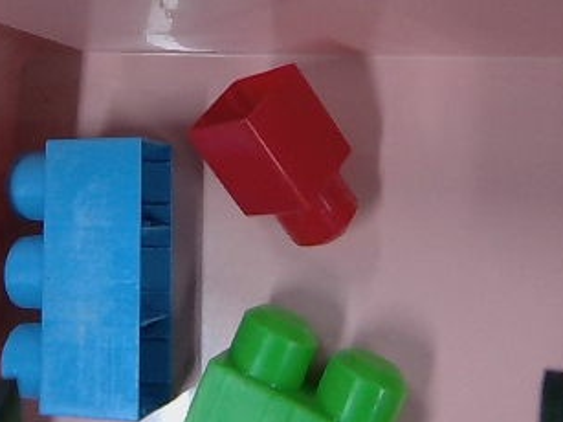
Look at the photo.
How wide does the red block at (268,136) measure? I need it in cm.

About 4.4 cm.

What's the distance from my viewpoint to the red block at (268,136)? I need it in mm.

About 284 mm.

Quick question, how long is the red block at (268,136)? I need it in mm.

About 63 mm.

